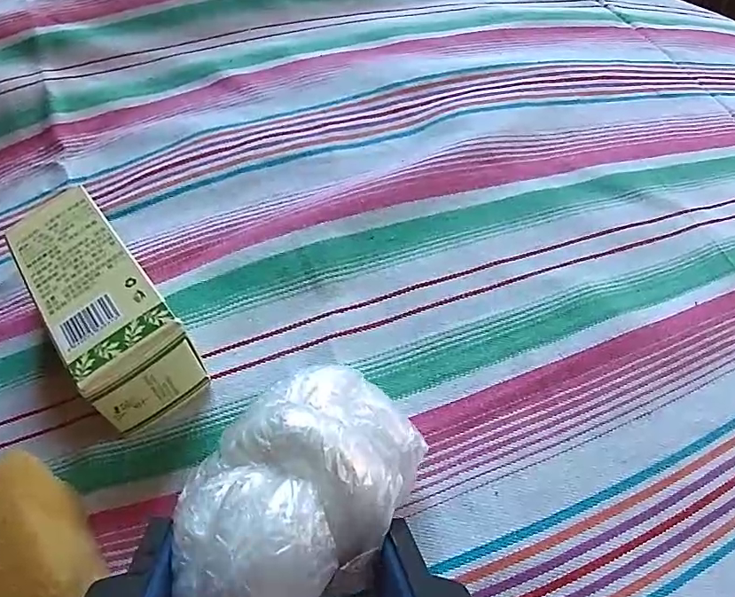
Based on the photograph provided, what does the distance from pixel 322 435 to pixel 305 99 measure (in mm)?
161

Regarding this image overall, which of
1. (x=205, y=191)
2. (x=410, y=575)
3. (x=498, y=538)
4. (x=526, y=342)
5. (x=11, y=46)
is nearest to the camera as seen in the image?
(x=410, y=575)

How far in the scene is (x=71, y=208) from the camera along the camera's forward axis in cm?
14.4

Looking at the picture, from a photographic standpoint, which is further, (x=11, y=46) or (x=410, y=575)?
(x=11, y=46)

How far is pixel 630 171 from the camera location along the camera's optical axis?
198 millimetres

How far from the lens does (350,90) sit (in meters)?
0.223

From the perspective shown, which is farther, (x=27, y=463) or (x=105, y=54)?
(x=105, y=54)

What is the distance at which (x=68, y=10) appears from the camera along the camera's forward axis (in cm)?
22.7

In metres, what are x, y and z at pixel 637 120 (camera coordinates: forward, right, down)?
(0.221, 0.125, -0.085)

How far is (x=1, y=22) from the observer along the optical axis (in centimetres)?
21.2

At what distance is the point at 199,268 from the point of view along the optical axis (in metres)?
0.167

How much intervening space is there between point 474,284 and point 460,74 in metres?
0.119

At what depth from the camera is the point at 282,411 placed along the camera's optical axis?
0.351ft

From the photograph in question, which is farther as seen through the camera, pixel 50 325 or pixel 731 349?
pixel 731 349

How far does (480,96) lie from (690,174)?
96 millimetres

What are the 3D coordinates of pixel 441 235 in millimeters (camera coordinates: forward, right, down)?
(175, 24, -21)

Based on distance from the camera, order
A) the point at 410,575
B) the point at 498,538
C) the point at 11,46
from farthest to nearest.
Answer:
the point at 11,46 > the point at 498,538 > the point at 410,575

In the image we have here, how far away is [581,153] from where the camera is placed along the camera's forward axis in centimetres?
20.3

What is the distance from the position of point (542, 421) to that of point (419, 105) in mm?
138

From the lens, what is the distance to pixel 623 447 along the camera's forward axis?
13.4cm

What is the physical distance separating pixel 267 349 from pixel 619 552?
0.110 metres

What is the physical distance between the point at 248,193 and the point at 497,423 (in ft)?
0.370

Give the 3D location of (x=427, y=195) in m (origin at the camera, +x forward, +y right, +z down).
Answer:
(0.185, 0.021, -0.035)
